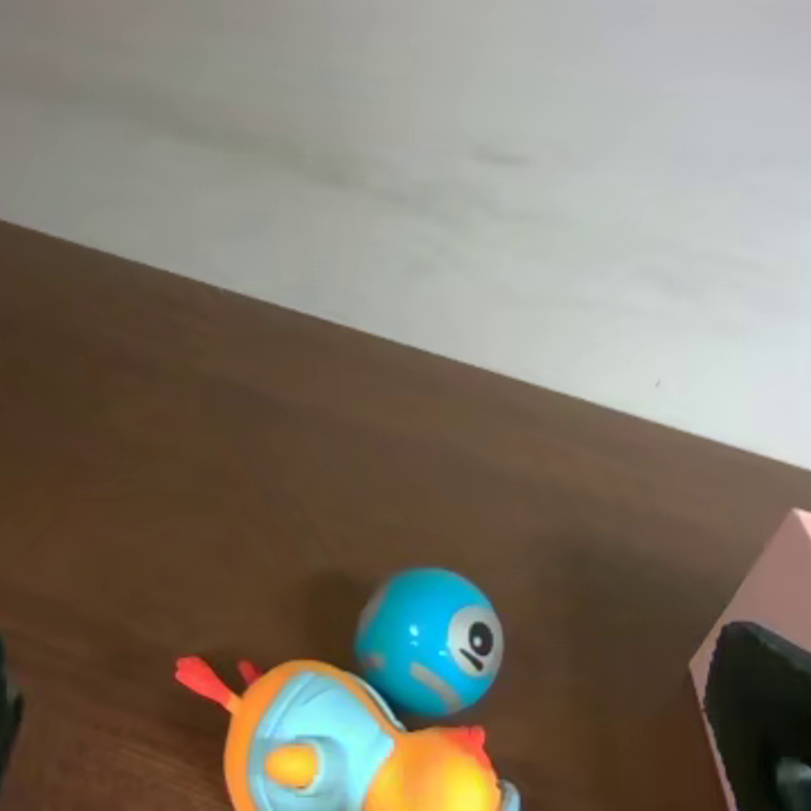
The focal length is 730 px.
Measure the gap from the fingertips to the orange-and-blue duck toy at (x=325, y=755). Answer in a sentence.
The Euclidean distance from the gripper fingertips to the orange-and-blue duck toy at (x=325, y=755) is 14.5cm.
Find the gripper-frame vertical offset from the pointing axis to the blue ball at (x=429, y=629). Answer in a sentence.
The up/down offset of the blue ball at (x=429, y=629) from the tool axis, in the gripper frame, is 12.1cm down.
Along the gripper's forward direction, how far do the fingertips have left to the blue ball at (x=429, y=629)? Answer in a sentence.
Along the gripper's pointing direction, the blue ball at (x=429, y=629) lies ahead of the fingertips by 13.7cm.
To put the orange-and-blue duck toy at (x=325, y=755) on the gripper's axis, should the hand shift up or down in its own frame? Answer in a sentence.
In the end effector's frame, pointing straight at the orange-and-blue duck toy at (x=325, y=755) requires the gripper to move down.
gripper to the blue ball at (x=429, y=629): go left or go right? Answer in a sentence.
Relative to the gripper, the blue ball at (x=429, y=629) is on the right.
